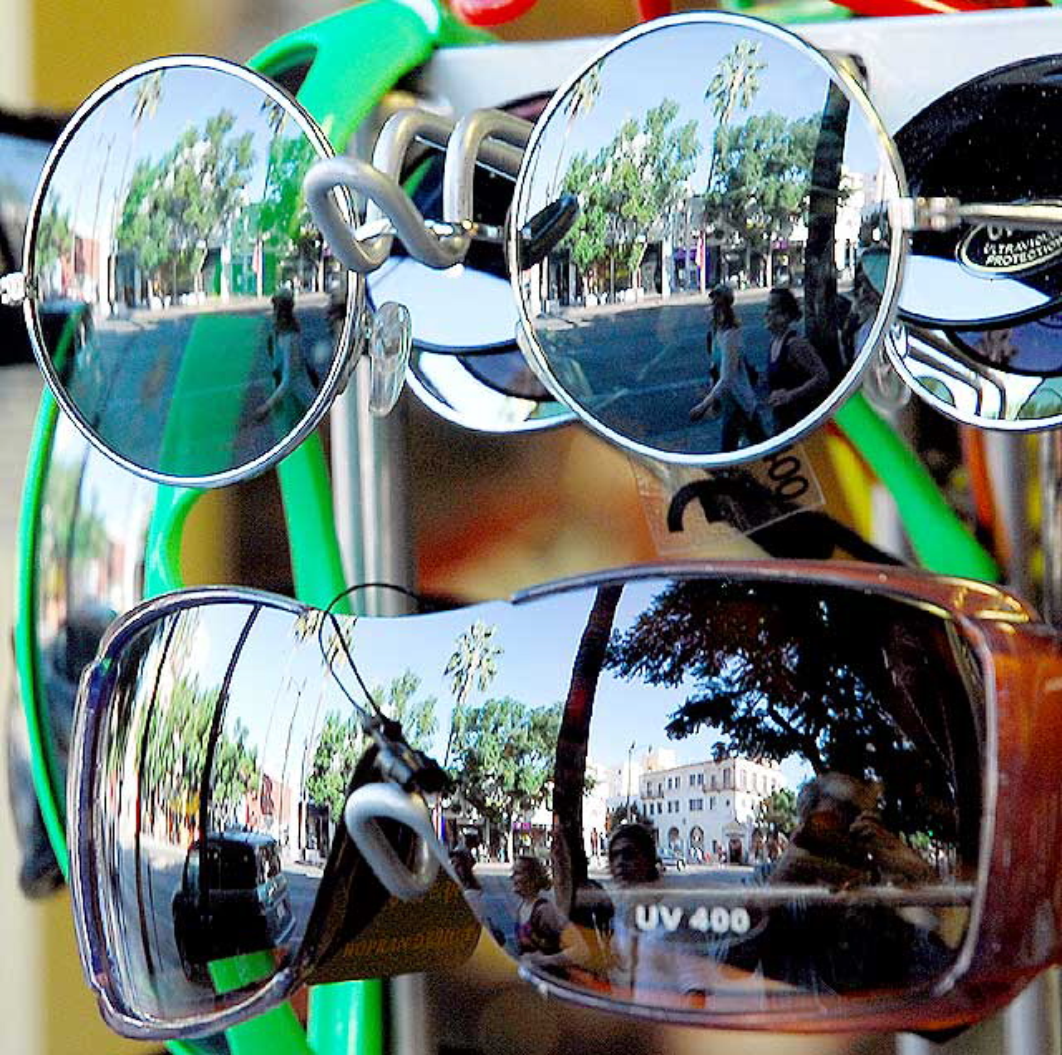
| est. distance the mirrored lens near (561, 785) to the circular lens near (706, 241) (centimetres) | 7.1 |
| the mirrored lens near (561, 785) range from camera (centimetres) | 33.4 |
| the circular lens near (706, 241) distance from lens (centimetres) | 31.8 |
